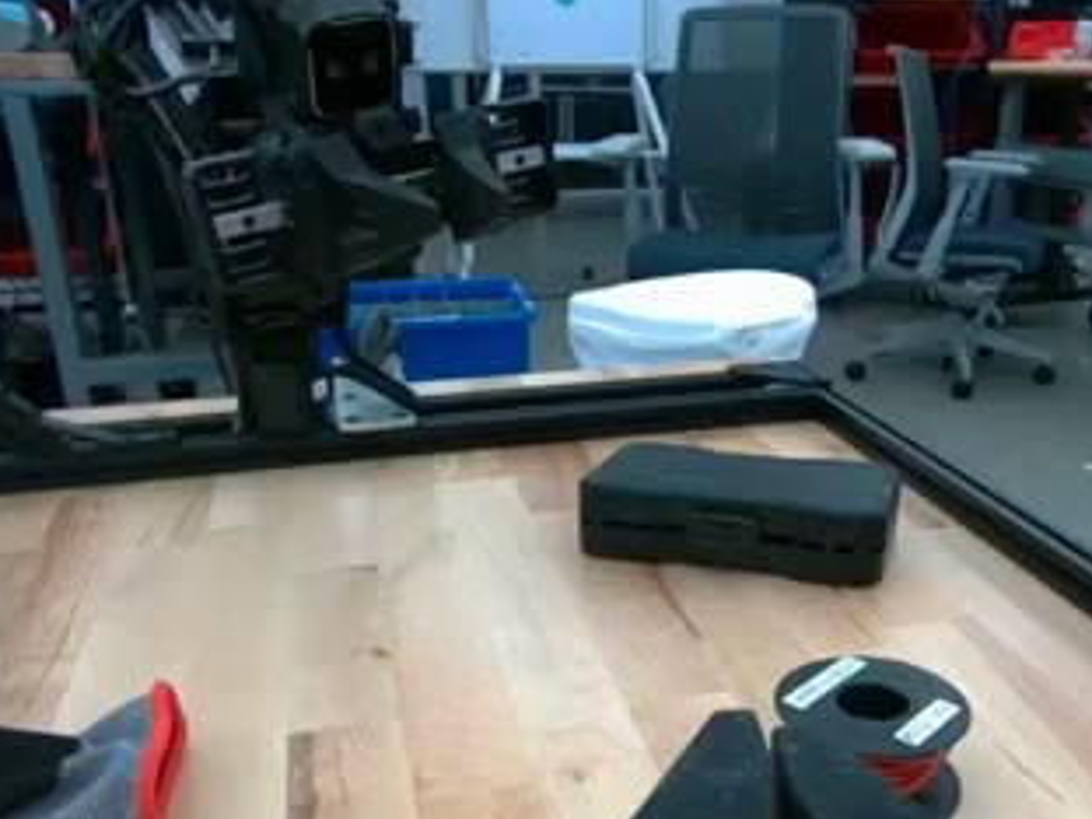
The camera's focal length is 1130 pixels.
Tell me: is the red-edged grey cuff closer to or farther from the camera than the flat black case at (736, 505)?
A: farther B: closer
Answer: B: closer
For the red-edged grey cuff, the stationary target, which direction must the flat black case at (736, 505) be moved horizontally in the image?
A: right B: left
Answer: B: left
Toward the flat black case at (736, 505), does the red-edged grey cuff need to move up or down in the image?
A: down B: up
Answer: B: up
